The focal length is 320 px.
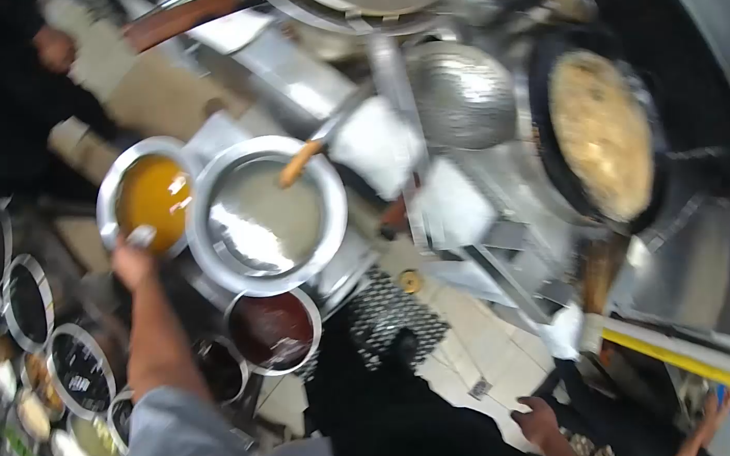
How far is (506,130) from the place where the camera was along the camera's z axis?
549 millimetres

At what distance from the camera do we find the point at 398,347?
1213 mm

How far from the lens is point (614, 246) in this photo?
1.907 feet

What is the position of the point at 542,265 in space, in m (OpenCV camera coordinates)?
(0.345, 0.065, 0.551)

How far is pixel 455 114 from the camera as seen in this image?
0.57 m

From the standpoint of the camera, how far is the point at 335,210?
568mm

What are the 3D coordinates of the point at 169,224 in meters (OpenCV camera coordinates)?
(-0.473, -0.020, 0.671)

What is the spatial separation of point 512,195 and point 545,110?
0.638ft

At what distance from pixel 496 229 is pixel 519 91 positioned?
10.88 inches

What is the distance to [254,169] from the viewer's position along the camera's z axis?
2.118 feet

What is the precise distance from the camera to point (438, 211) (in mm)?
537

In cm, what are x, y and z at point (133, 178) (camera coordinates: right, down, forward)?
(-53.6, -13.2, 59.3)

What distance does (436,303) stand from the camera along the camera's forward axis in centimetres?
132.8

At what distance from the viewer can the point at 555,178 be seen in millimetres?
530
